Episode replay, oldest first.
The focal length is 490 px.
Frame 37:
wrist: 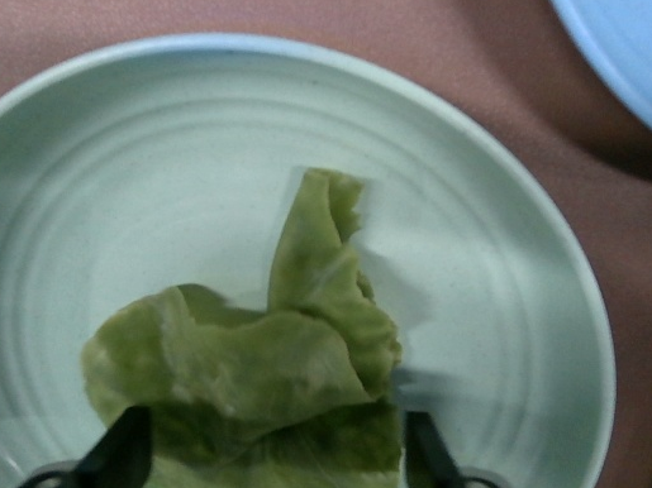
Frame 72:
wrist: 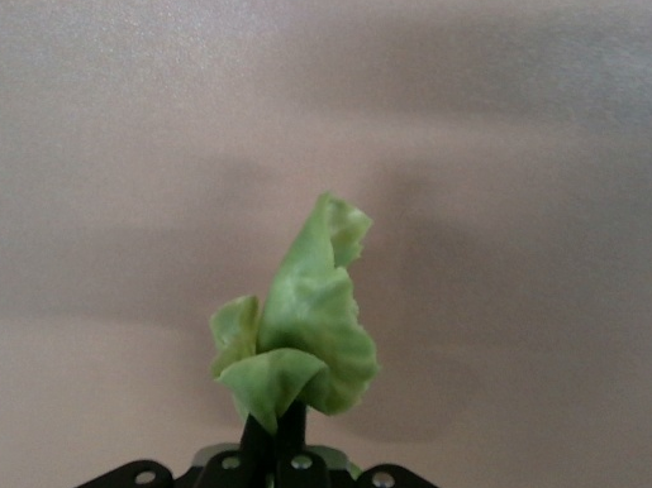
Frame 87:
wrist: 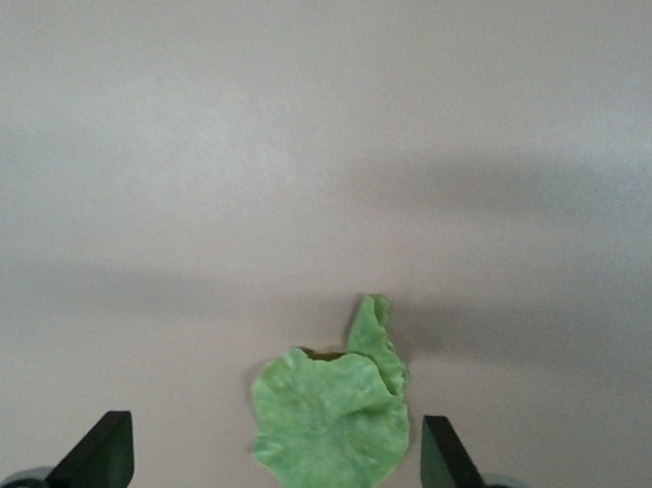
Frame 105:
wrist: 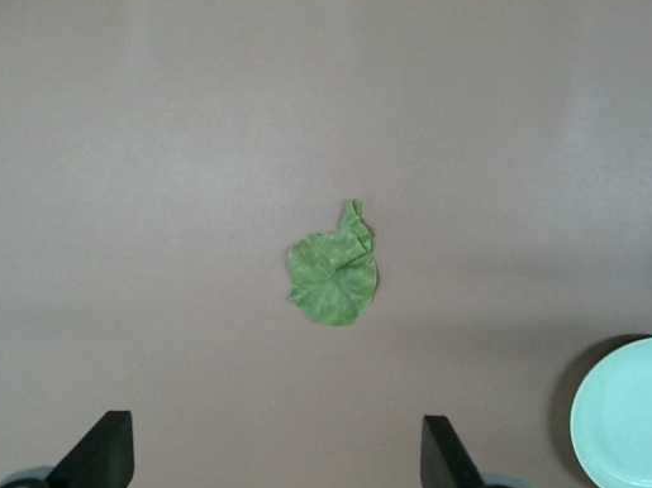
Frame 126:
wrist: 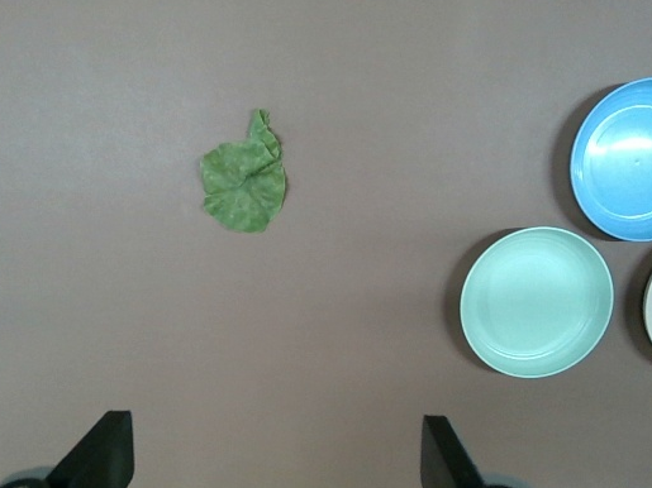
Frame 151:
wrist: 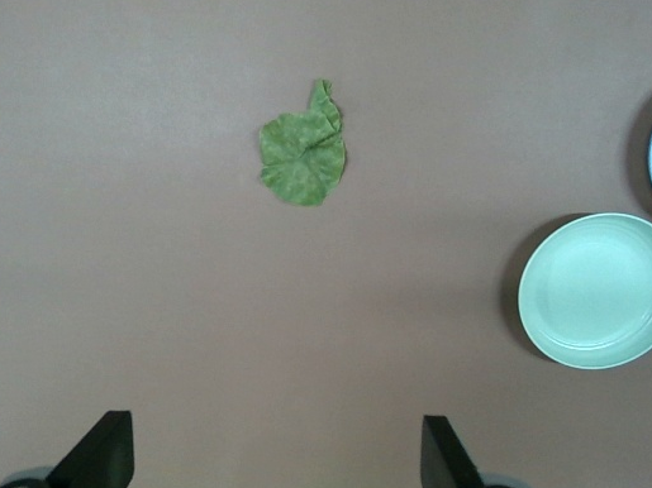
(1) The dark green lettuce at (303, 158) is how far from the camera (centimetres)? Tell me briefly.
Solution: About 59.2 cm from the camera.
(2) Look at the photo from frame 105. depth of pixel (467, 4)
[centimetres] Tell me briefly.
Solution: 55.9 cm.
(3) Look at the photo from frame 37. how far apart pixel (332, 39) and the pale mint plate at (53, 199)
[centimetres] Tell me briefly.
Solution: About 8.5 cm, straight-line.
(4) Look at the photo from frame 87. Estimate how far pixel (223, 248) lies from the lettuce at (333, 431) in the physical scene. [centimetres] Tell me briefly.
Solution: Looks like 13.8 cm.
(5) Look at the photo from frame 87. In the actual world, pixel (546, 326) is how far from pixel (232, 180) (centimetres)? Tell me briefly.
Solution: approx 21.3 cm
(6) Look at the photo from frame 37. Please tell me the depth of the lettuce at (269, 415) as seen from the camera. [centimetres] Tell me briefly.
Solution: About 12.9 cm from the camera.
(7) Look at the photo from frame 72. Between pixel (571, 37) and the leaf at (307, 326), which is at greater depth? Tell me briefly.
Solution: Farther: pixel (571, 37)
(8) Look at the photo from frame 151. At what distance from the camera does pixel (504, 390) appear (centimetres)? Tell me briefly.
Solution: The camera is 65.1 cm from pixel (504, 390).
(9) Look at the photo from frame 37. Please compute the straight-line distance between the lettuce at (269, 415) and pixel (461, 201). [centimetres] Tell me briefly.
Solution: Approximately 7.4 cm.
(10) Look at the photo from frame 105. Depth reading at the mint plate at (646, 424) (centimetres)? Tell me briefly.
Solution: Approximately 55.5 cm.
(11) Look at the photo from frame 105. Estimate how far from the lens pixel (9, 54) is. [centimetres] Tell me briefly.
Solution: Estimated at 59.5 cm.
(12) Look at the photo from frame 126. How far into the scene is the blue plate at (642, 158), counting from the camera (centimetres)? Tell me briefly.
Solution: Roughly 62.7 cm.
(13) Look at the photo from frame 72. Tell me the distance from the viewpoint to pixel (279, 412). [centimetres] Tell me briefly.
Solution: That's 13.3 cm.
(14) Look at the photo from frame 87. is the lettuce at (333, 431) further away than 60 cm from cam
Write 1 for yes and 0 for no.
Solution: 0
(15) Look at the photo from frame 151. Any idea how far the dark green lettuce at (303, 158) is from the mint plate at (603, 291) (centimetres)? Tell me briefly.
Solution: ~40.5 cm
